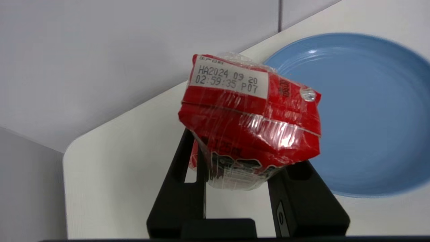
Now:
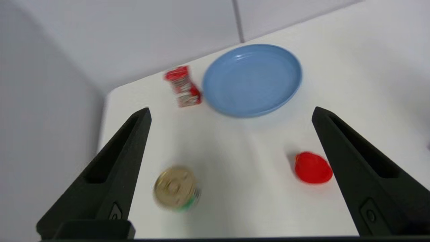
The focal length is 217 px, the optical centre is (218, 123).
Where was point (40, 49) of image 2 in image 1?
out of view
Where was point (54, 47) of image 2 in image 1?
out of view
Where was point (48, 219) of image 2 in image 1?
on the gripper
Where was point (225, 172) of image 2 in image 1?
out of view
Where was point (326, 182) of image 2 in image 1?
out of view
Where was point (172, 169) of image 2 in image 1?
out of view
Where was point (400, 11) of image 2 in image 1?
out of view
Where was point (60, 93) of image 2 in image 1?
out of view
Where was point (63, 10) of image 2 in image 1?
out of view
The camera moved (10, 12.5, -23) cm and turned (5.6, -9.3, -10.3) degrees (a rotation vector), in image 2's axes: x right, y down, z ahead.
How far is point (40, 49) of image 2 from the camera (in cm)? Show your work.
In image 1: out of view, so can't triangulate
Estimated depth ≈ 41.1 cm
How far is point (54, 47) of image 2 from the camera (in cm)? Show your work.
In image 1: out of view, so can't triangulate
Estimated depth ≈ 45.1 cm
